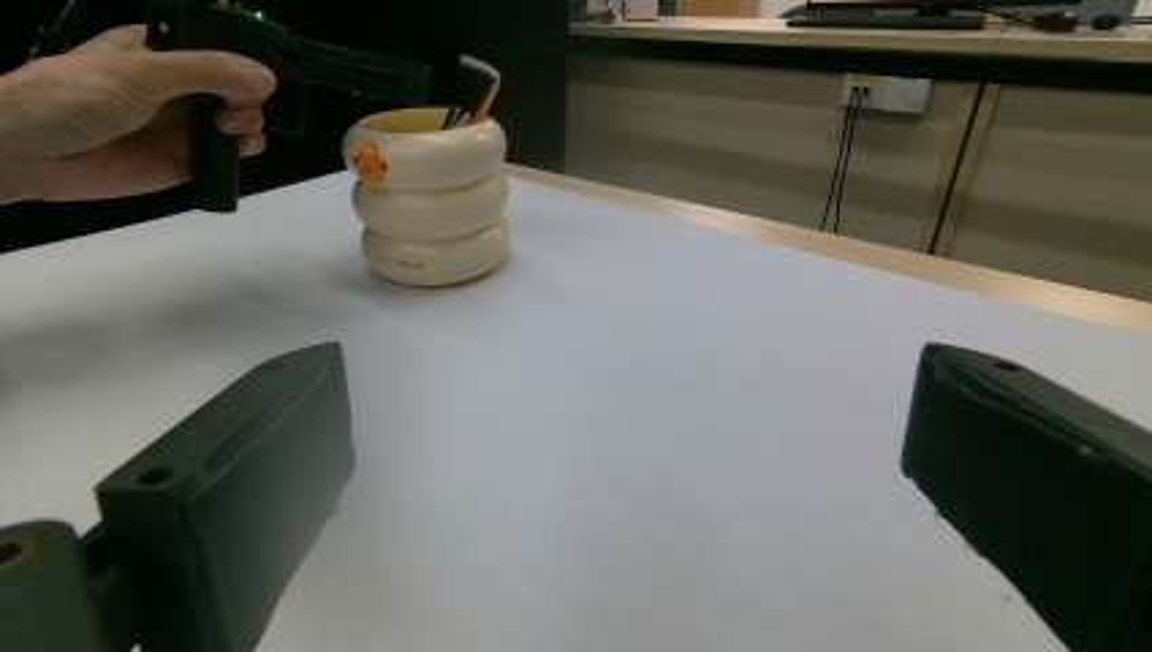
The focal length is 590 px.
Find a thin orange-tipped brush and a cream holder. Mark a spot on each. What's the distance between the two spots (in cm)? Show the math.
Thin orange-tipped brush: at (476, 74), depth ≈ 36.2 cm
Cream holder: at (430, 194), depth ≈ 35.3 cm
Offset across the image ≈ 8.0 cm
Depth offset = 36.2 - 35.3 = 0.9 cm
Straight-line distance = √(offset across the image² + depth offset²) = √(8.0² + 0.9²) = 8.1 cm
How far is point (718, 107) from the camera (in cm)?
152.6
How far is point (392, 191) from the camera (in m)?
0.352
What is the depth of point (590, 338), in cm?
33.0
